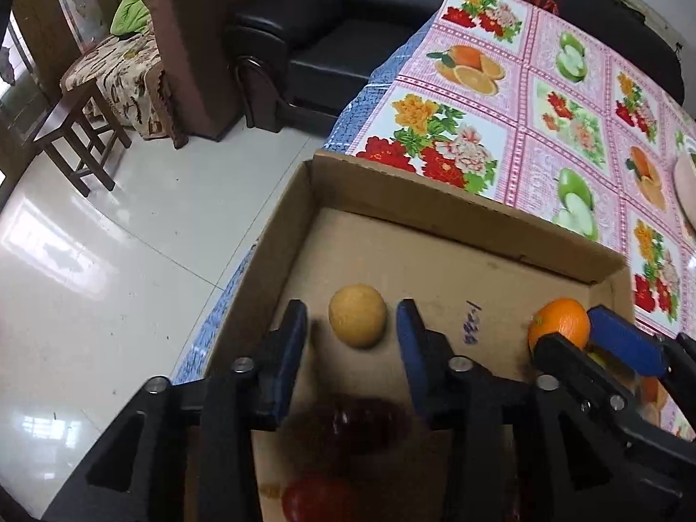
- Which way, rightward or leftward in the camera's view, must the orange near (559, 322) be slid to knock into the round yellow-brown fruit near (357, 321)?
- leftward
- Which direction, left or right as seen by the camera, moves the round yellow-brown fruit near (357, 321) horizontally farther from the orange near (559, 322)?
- left
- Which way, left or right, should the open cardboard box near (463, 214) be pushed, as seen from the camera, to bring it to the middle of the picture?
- left
